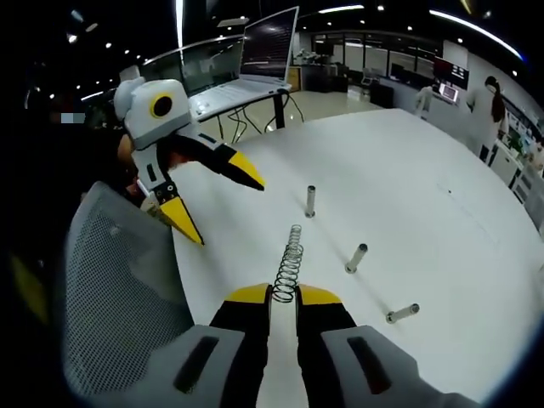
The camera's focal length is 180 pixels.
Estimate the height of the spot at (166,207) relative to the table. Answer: 134mm
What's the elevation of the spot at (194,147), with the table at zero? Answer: 149mm
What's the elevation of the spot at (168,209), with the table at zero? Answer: 132mm
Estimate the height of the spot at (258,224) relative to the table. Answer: 0mm
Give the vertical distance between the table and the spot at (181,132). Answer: 169mm
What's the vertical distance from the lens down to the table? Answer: 229mm
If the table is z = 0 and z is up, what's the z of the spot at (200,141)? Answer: 155mm
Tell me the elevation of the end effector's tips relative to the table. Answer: 95mm
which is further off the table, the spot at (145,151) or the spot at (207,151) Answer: the spot at (145,151)
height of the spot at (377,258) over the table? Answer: 0mm
